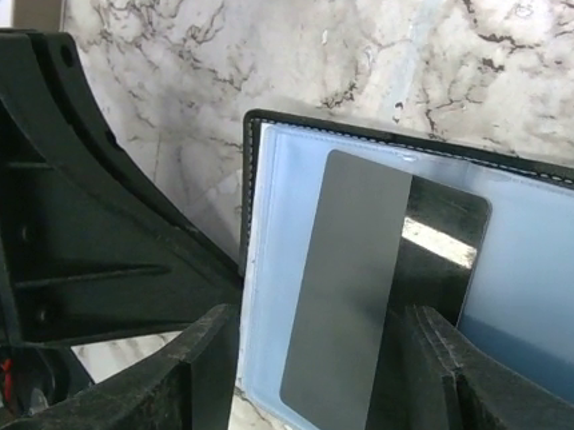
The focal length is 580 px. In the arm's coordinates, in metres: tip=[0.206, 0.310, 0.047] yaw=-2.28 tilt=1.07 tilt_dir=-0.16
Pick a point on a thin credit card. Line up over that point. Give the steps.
Thin credit card: pixel (397, 234)
Spot straight below the gripper: (373, 308)
Gap right in the image: about 0.008 m
Gap up in the image: about 0.021 m
Image right, in the arm's axes = (cos(yaw), sin(yaw)) = (cos(-2.28), sin(-2.28)) = (-0.651, -0.759)
Image up, in the arm's axes = (-sin(yaw), cos(yaw)) = (0.759, -0.651)
Move = gap right * image right + gap up * image up = 0.008 * (-0.651, -0.759) + 0.021 * (0.759, -0.651) = (0.011, -0.020) m
Target = tip + move = (0.206, 0.310) + (0.011, -0.020) = (0.217, 0.290) m
Length of the move = sqrt(0.011^2 + (-0.020)^2) = 0.023 m
Lined up already (within 0.02 m)? 0.023 >= 0.02, so no
